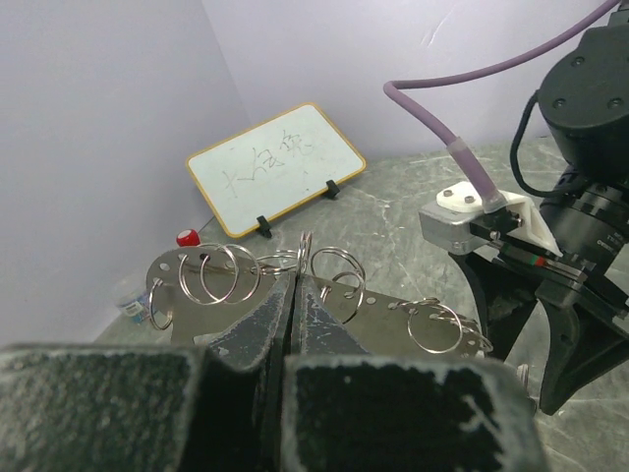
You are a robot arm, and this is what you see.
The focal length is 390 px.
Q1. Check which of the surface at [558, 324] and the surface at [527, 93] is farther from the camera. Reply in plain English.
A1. The surface at [527, 93] is deeper.

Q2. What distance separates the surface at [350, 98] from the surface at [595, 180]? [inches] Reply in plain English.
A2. My estimate is 25.2 in.

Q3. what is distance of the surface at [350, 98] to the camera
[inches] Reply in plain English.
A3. It's about 32.6 in away.

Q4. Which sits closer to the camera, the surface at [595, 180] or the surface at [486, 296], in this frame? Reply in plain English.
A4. Should be the surface at [595, 180].

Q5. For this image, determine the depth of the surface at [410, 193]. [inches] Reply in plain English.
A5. It's 26.0 in away.

